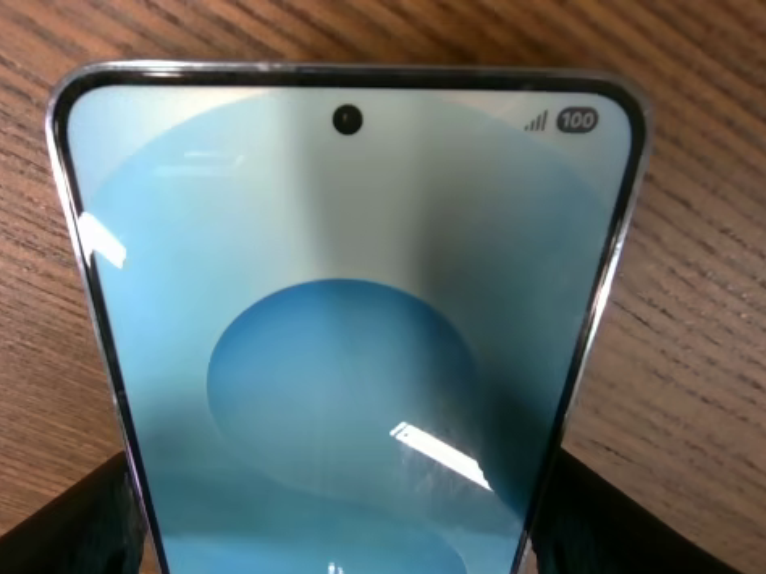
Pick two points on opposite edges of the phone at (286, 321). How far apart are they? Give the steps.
True size ≈ 7.2 cm
Edge pixels: (94, 321), (597, 321)
Apparent size = 597 - 94 = 503 px
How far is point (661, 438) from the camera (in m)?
0.094
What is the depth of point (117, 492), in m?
0.086
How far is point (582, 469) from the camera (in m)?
0.082
